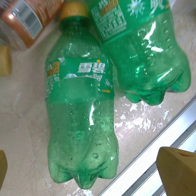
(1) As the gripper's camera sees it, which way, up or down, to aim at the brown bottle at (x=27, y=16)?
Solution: To point right at the brown bottle at (x=27, y=16), the image-frame shift for the gripper is up.
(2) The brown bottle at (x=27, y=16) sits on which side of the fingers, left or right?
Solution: With respect to the fingers, the brown bottle at (x=27, y=16) is located on the left.
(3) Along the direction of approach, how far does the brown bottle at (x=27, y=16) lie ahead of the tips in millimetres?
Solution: To be level with the brown bottle at (x=27, y=16), the gripper must still advance 63 mm.
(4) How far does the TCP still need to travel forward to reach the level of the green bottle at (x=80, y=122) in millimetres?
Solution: The remaining forward travel before the fingers are even with the green bottle at (x=80, y=122) is 32 mm.
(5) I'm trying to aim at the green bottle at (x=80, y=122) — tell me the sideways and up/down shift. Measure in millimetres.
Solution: Lining the jaws up with the green bottle at (x=80, y=122) requires a translation of 0 mm right and 1 mm up.
